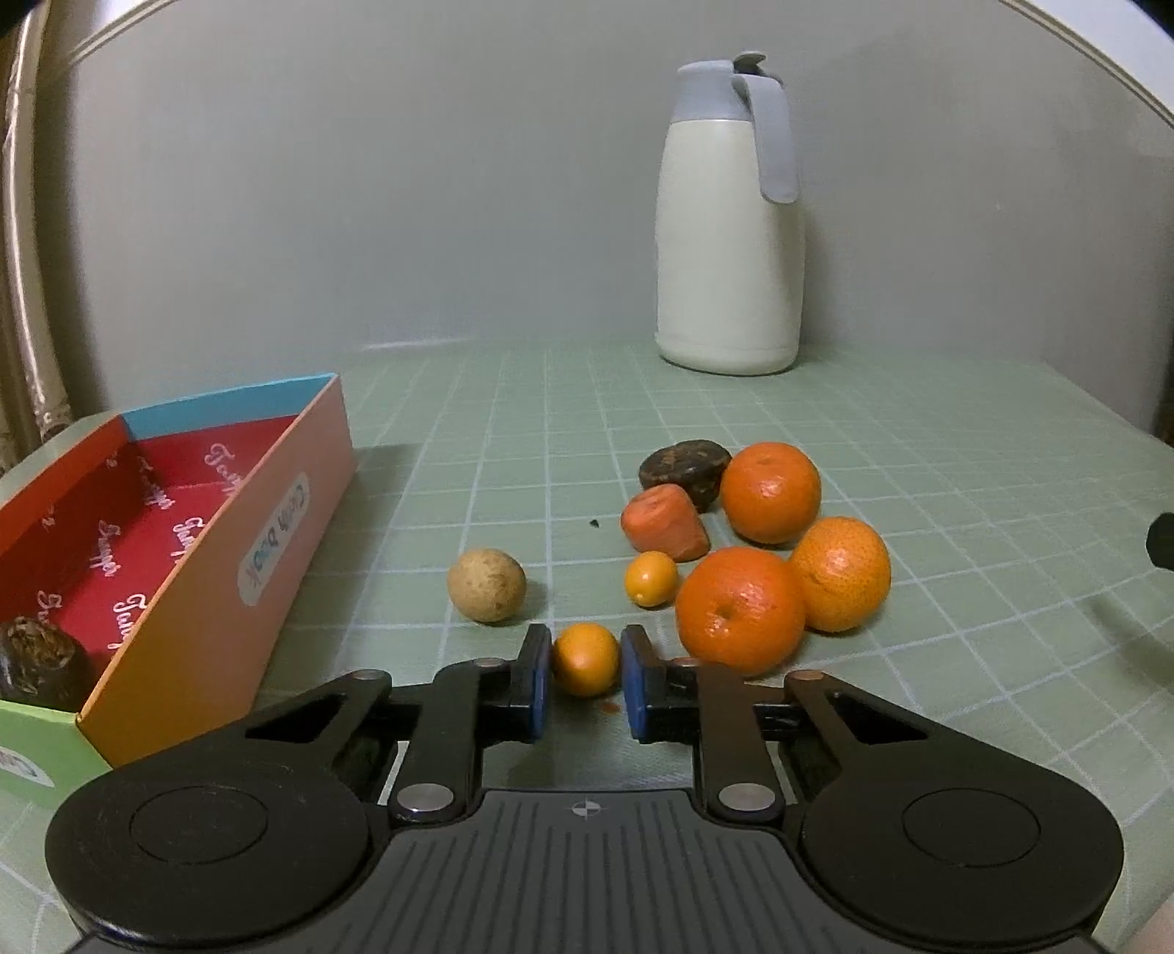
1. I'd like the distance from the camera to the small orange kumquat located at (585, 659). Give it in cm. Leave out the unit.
14
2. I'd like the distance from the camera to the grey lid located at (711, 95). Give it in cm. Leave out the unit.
33
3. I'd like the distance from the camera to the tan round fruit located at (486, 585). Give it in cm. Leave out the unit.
17
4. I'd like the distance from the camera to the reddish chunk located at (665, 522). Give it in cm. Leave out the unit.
21
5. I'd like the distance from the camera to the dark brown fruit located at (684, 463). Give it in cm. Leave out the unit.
24
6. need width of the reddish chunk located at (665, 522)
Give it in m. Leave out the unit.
0.03
